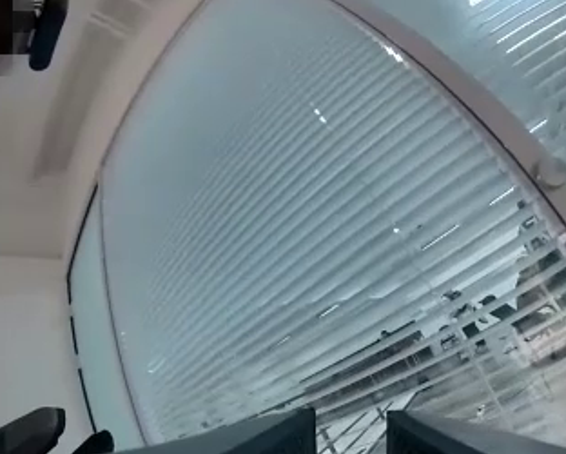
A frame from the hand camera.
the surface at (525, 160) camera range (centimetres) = 20
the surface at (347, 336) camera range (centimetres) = 32
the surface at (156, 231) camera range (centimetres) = 69
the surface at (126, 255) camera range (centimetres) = 82
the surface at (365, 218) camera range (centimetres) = 33
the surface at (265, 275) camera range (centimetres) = 42
